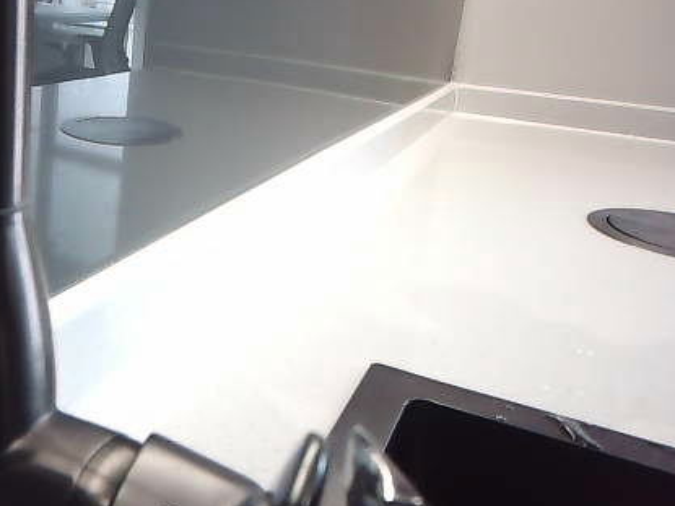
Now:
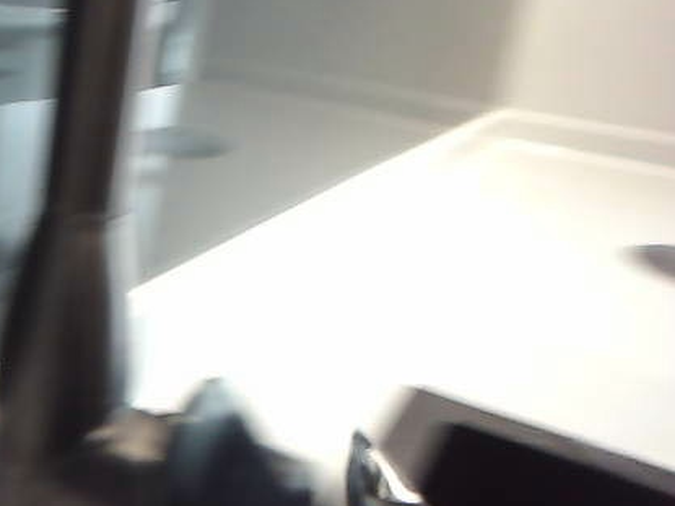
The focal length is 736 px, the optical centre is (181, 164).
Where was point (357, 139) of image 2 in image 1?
[312, 119]
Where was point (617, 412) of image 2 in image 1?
[576, 379]
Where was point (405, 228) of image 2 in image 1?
[366, 207]
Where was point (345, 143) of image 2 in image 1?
[300, 125]
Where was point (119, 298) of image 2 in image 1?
[24, 299]
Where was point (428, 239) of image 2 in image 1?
[389, 217]
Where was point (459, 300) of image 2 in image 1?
[419, 275]
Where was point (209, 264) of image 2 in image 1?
[159, 255]
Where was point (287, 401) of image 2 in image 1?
[243, 390]
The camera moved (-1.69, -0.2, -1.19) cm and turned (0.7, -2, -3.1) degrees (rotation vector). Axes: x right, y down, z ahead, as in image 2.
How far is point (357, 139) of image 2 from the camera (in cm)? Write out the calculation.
Same point in image 1: (312, 119)
Lens distortion: small
Without the rotation = (312, 119) rotated by (-0.7, 2, 3.1) degrees = (341, 136)
Parallax in x = 341 - 357 = -16 px
Pixels from centre = 341 - 181 = 160 px
Depth = (focal length · move right - pixels from centre · move ahead) / parallax = (736 · (-1.69) - 160 · (-1.19)) / (-16) = (-1243.84 - (-190.4)) / (-16) = -1053.44 / (-16) = 65.8 cm
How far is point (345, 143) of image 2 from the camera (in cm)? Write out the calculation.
Same point in image 1: (300, 125)
Lens distortion: small
Without the rotation = (300, 125) rotated by (-0.7, 2, 3.1) degrees = (328, 141)
Parallax in x = 328 - 345 = -17 px
Pixels from centre = 328 - 181 = 147 px
Depth = (focal length · move right - pixels from centre · move ahead) / parallax = (736 · (-1.69) - 147 · (-1.19)) / (-17) = (-1243.84 - (-174.93)) / (-17) = -1068.91 / (-17) = 62.9 cm
